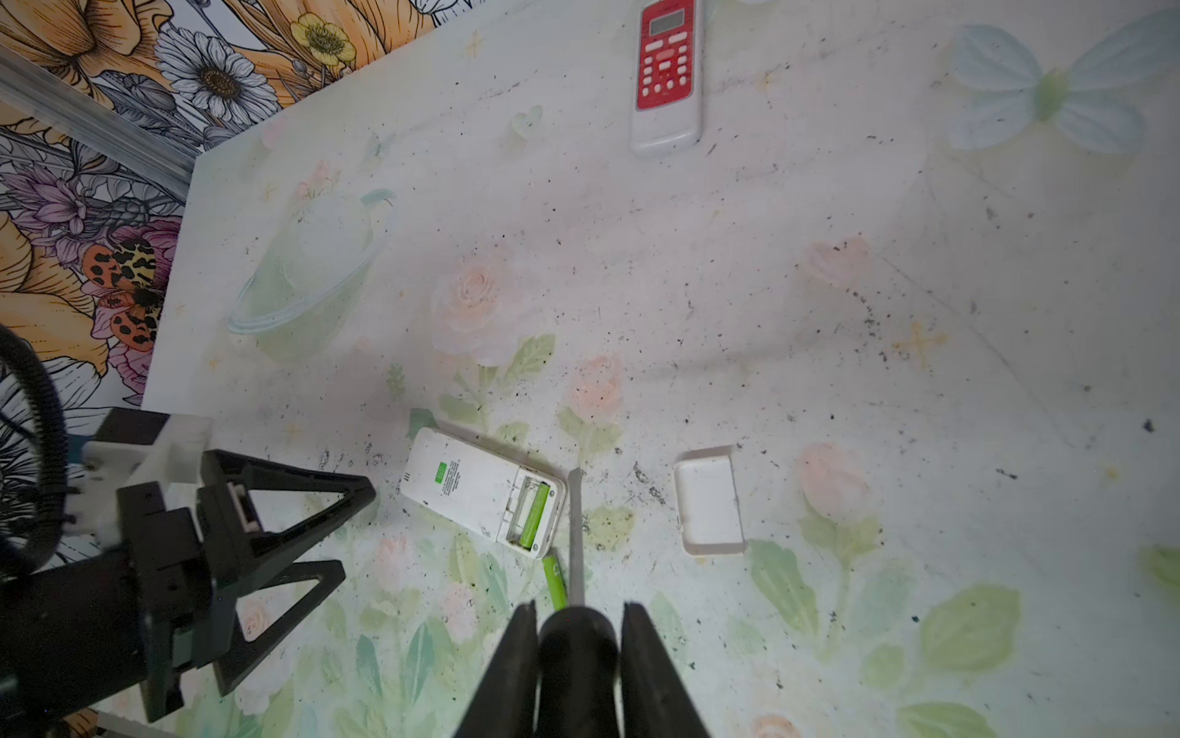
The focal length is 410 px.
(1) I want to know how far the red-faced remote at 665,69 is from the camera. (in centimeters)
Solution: about 32cm
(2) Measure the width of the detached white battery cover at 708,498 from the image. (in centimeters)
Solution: about 4cm
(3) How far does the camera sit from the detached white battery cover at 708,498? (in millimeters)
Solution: about 263mm
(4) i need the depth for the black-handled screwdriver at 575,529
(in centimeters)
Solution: about 28cm
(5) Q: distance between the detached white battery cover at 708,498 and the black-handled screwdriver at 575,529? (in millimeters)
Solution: about 89mm
